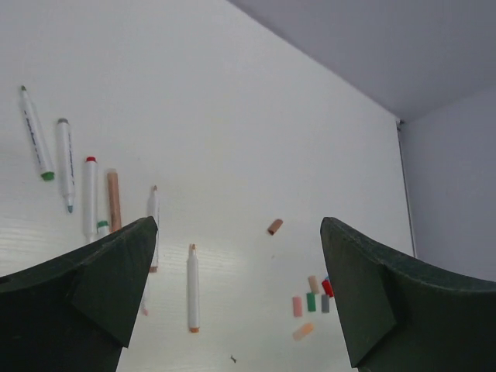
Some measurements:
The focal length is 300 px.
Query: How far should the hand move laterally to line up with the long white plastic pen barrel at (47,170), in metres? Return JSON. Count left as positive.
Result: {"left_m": 0.218}
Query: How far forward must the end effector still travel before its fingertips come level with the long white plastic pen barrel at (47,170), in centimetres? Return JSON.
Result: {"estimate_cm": 14.6}
